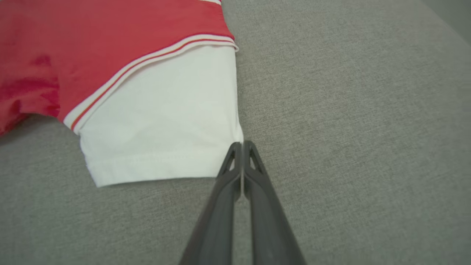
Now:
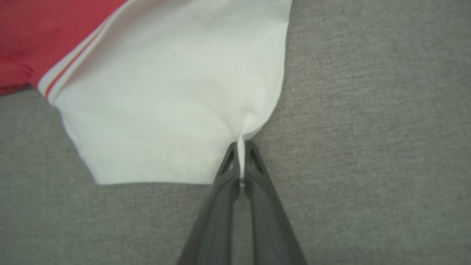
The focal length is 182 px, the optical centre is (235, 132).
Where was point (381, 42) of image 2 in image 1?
[255, 115]
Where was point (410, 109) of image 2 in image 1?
[274, 159]
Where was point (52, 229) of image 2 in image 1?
out of view
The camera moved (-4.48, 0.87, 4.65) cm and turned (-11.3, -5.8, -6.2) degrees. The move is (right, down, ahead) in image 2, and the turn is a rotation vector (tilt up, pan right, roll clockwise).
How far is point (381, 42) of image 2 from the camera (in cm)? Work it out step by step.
In image 1: (255, 115)
Lens distortion: small
Corrected for the turn = (255, 115) rotated by (11.3, 5.8, 6.2) degrees = (279, 80)
Parallax in x = 279 - 381 = -102 px
Pixels from centre = 279 - 235 = 44 px
Depth = (focal length * move right - pixels from centre * move ahead) / parallax = (182 * (-4.48) - 44 * 4.65) / (-102) = (-815.36 - 204.6) / (-102) = -1019.96 / (-102) = 10.0 cm
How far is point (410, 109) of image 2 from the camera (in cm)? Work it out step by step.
In image 1: (274, 159)
Lens distortion: too large to triangulate
Depth by eye ~ 8.8 cm
